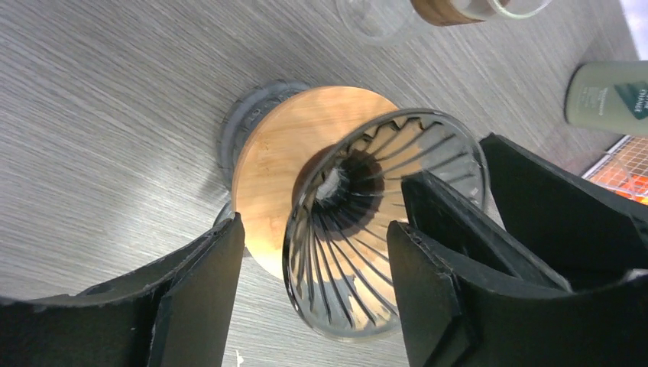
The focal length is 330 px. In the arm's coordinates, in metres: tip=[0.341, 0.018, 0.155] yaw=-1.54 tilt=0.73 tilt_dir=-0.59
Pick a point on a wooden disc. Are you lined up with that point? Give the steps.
Wooden disc: at (311, 121)
Where the gripper would land, going straight down: (288, 201)
Gap right in the picture ~ 0.014 m
Gap up in the picture ~ 0.043 m
Picture right, in the arm's axes = (cos(yaw), sin(yaw)) = (cos(-1.54), sin(-1.54)) = (0.031, -1.000)
Picture up, in the arm's axes = (-sin(yaw), cos(yaw)) = (1.000, 0.031)
Move = gap right * picture right + gap up * picture up = 0.014 * (0.031, -1.000) + 0.043 * (1.000, 0.031) = (0.043, -0.013) m
Goal = tip + move = (0.341, 0.018) + (0.043, -0.013) = (0.384, 0.005) m
Length of the move = sqrt(0.043**2 + (-0.013)**2) = 0.045 m
Lined up (within 0.02 m)? 0.045 >= 0.02, so no
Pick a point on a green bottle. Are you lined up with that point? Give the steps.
Green bottle: at (606, 102)
Where the gripper would land, going straight down: (288, 201)
Gap right in the picture ~ 0.437 m
Gap up in the picture ~ 0.041 m
Picture right, in the arm's axes = (cos(yaw), sin(yaw)) = (cos(-1.54), sin(-1.54)) = (0.031, -1.000)
Picture up, in the arm's axes = (-sin(yaw), cos(yaw)) = (1.000, 0.031)
Move = gap right * picture right + gap up * picture up = 0.437 * (0.031, -1.000) + 0.041 * (1.000, 0.031) = (0.055, -0.436) m
Goal = tip + move = (0.341, 0.018) + (0.055, -0.436) = (0.396, -0.418) m
Length of the move = sqrt(0.055**2 + (-0.436)**2) = 0.439 m
Lined up (within 0.02 m)? 0.439 >= 0.02, so no
